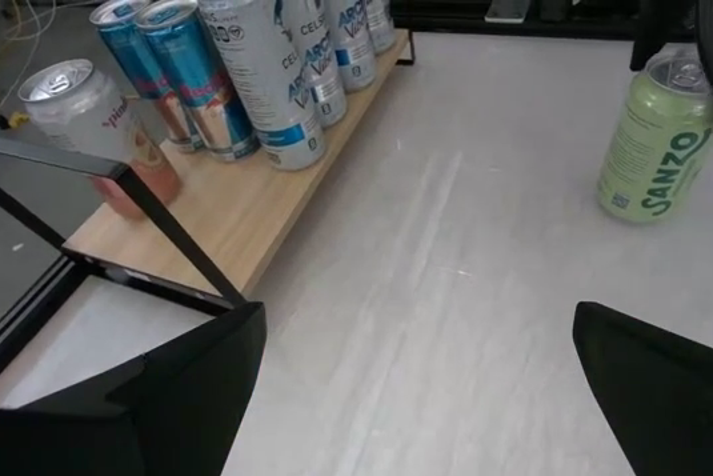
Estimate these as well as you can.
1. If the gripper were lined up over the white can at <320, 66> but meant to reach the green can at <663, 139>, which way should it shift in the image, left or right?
right
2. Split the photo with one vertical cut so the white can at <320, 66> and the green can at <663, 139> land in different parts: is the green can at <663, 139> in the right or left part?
right
